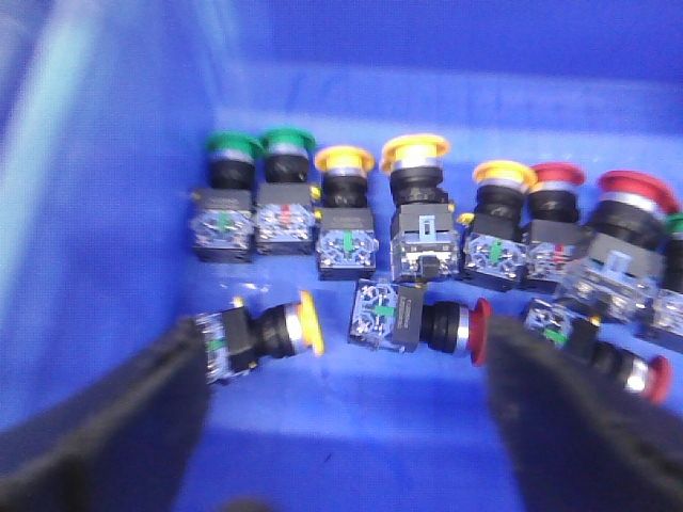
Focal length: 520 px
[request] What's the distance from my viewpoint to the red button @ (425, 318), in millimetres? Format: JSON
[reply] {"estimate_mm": 282}
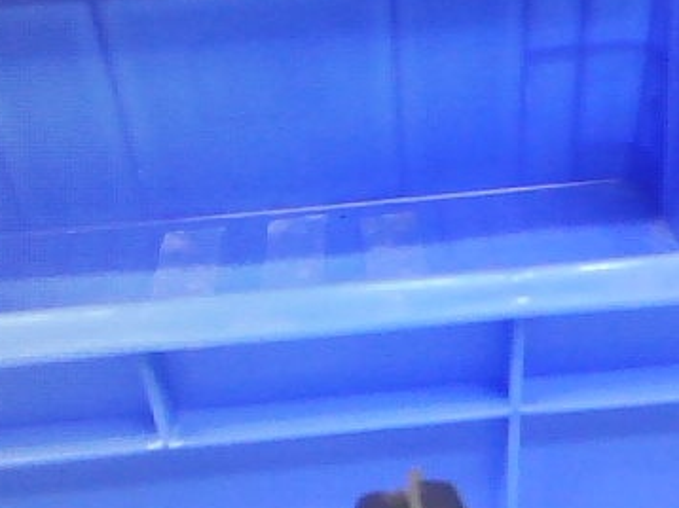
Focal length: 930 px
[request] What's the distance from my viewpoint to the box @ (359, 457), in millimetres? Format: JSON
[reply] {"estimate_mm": 182}
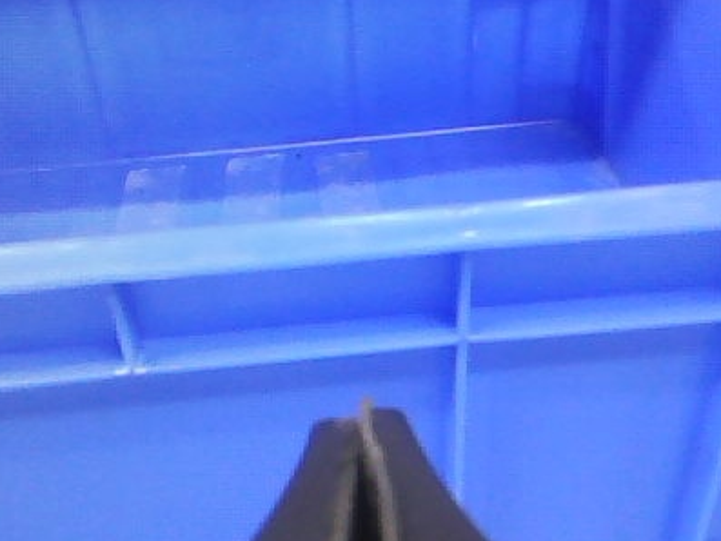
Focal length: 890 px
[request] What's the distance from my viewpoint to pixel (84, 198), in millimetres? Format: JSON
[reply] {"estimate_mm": 441}
